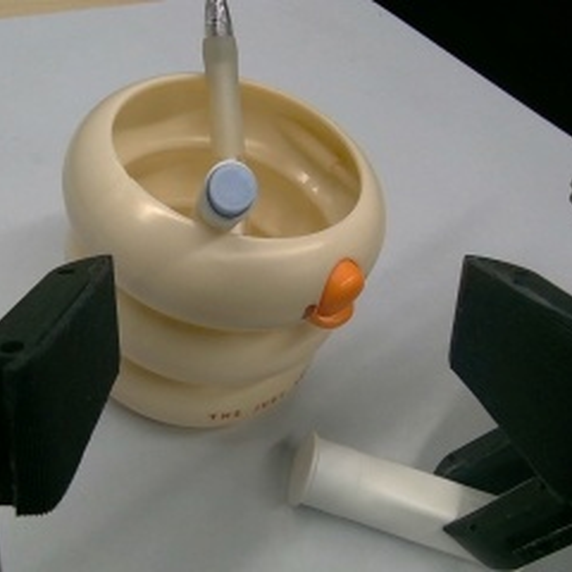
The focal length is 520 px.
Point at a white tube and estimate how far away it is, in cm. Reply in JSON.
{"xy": [365, 489], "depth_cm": 18.1}
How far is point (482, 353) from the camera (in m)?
0.10
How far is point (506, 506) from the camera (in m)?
0.17
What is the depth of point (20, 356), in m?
0.07
